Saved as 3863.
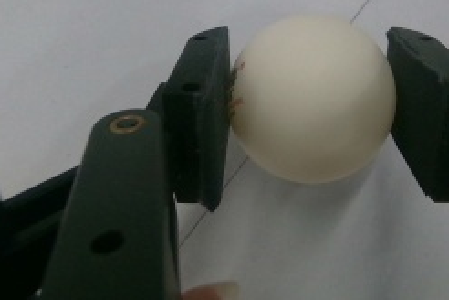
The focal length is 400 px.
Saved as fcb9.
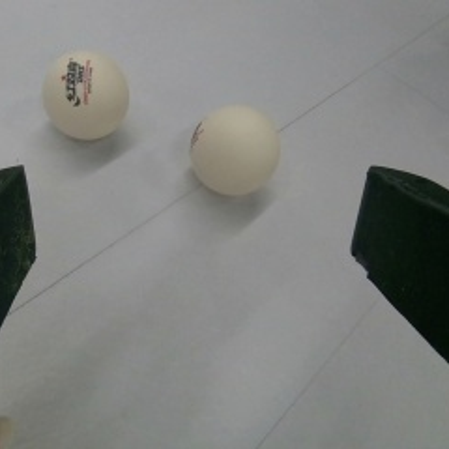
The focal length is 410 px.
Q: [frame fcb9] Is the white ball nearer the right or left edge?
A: left
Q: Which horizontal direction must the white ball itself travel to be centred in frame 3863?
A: left
